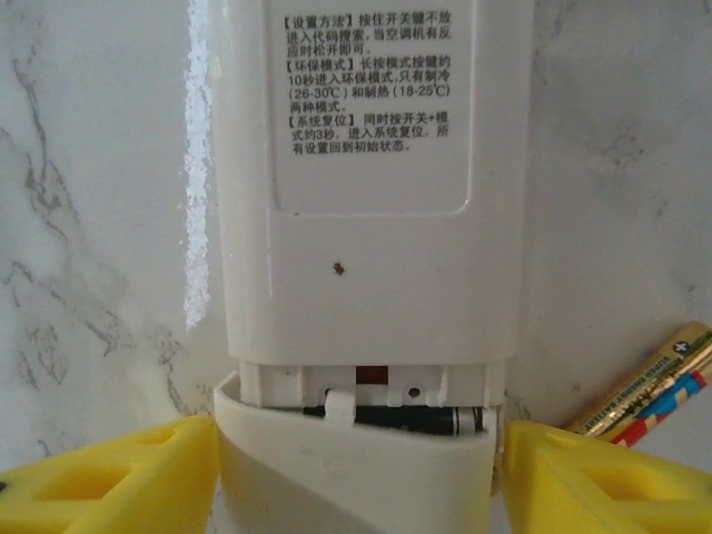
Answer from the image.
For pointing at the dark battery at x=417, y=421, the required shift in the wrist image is up.
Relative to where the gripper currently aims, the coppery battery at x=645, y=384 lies 56 millimeters right and 16 millimeters up.
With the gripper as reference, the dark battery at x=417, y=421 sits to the right.
